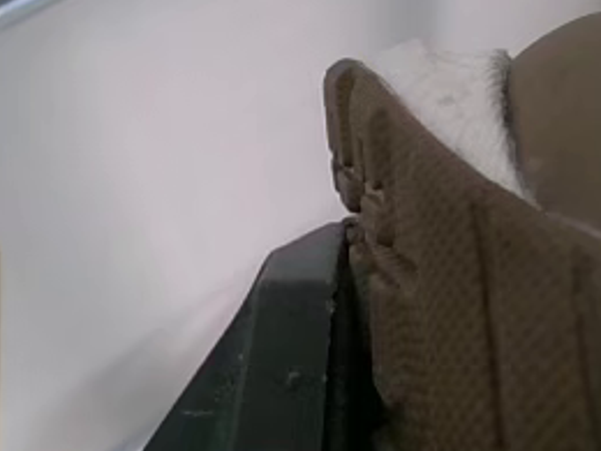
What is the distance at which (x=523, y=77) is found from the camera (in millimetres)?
81

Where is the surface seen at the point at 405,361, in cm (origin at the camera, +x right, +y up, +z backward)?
(0.8, -1.0, -6.8)

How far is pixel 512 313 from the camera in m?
0.061

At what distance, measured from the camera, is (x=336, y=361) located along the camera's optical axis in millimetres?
72

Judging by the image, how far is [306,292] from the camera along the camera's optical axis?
0.078m

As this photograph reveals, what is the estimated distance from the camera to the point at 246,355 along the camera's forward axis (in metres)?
0.072

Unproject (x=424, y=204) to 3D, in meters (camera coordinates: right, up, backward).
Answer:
(0.009, 0.002, -0.067)

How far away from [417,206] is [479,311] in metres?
0.010

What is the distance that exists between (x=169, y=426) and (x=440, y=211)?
0.025 m

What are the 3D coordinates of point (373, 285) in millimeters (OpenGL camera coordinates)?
(6, -5, -74)

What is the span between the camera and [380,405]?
0.071m

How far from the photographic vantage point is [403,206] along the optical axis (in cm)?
7.1

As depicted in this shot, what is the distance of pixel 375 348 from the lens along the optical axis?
7.2 centimetres

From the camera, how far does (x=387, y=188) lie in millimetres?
75
